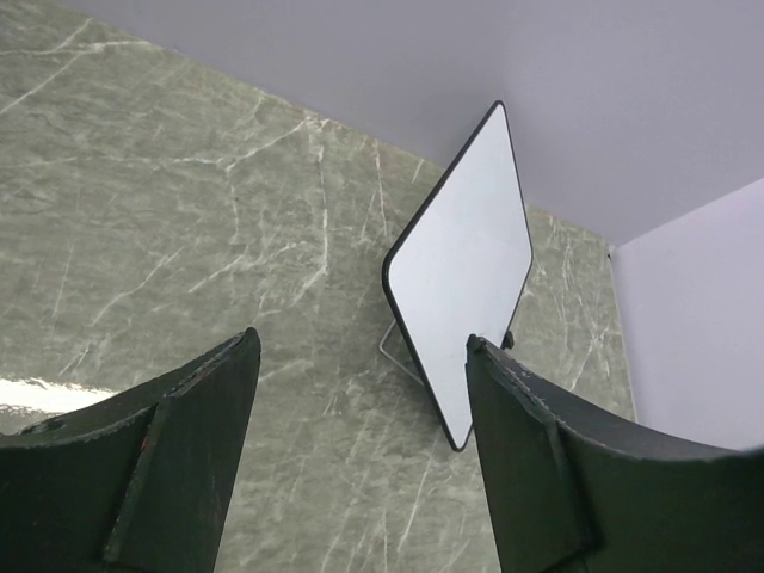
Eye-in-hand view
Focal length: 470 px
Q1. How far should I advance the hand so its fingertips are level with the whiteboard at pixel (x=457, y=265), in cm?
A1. 29.7 cm

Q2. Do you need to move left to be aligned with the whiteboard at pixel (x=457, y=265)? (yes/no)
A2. no

